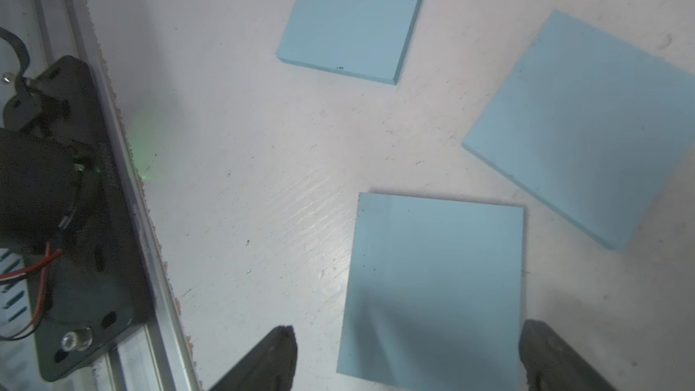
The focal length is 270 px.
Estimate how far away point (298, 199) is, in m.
0.15
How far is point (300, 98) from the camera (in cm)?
16.5
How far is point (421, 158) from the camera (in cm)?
14.2
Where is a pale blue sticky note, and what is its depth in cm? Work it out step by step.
Pixel: (434, 294)
Opposite edges: (346, 295), (524, 310)
Span in the image = √((524 − 346)² + (310 − 295)²) = 179 px
Physical span ≈ 7.9 cm
Distance = focal length × physical span ÷ span in the image = 270 × 7.9 ÷ 179 = 11.9 cm
